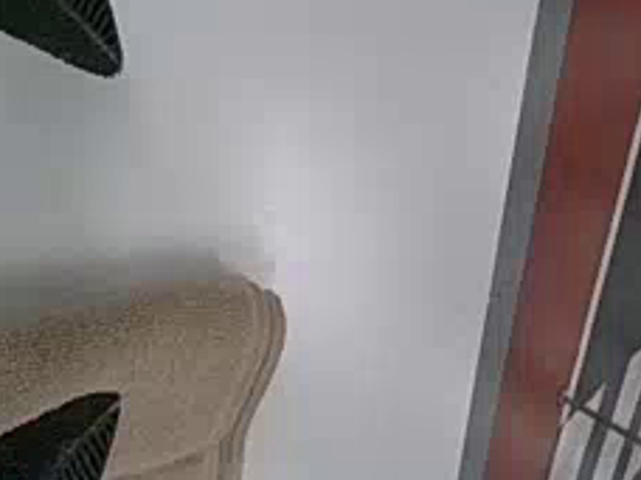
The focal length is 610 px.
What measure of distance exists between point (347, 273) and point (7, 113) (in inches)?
8.99

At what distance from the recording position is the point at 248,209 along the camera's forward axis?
0.339m

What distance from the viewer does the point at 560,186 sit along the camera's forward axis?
8.036 feet

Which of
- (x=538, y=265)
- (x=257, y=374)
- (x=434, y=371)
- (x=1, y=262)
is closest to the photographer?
(x=1, y=262)

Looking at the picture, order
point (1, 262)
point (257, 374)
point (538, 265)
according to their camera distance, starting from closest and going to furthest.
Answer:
1. point (1, 262)
2. point (257, 374)
3. point (538, 265)

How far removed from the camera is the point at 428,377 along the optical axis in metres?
0.532

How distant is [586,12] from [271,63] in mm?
2155

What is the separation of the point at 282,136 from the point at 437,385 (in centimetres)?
31.2

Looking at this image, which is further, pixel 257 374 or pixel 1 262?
pixel 257 374

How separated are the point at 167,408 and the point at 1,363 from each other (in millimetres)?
87

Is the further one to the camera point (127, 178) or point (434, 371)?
point (434, 371)

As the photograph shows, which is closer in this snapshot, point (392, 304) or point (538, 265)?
point (392, 304)

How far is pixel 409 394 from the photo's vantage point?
0.522 m

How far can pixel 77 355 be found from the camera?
263 mm

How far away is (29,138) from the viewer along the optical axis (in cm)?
25.5

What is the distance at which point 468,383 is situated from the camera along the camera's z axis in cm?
58.5

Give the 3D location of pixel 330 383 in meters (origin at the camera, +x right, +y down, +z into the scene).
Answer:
(0.008, 0.104, 0.444)

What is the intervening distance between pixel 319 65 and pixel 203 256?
121mm

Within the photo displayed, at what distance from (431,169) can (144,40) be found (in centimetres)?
22.4

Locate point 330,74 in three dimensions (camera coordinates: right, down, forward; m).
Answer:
(0.006, -0.093, 0.340)

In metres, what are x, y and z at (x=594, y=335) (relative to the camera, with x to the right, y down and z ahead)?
(1.574, 0.549, 3.382)

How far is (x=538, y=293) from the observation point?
2681 mm

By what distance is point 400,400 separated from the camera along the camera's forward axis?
20.31 inches
